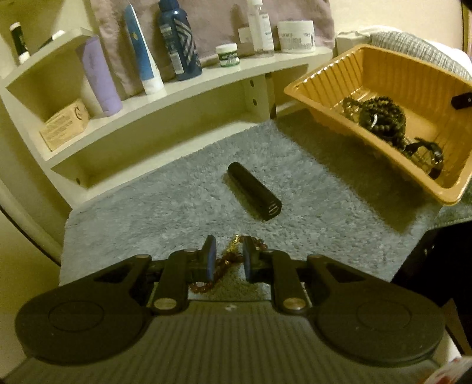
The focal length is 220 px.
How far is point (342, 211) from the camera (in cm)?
18.8
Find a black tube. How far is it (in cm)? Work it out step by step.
Position in the image: (254, 190)
Opposite edges: (246, 196), (261, 183)
Apparent size = sqrt((261 - 246)**2 + (196 - 183)**2) = 20 px
Physical size ~ 2.0 cm
Depth = focal length * physical size / apparent size = 220 * 2.0 / 20 = 22.0 cm
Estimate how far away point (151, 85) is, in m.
0.259
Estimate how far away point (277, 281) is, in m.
0.072
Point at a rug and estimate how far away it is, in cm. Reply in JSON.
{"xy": [310, 189], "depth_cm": 21.5}
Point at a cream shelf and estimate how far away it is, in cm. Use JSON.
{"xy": [165, 97], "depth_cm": 24.3}
